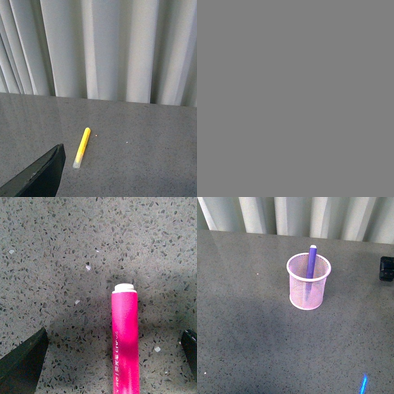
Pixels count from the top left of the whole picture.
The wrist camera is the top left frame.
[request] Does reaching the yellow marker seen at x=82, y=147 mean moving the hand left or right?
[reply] left
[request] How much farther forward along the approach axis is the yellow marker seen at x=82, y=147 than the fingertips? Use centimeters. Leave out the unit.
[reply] 26.3
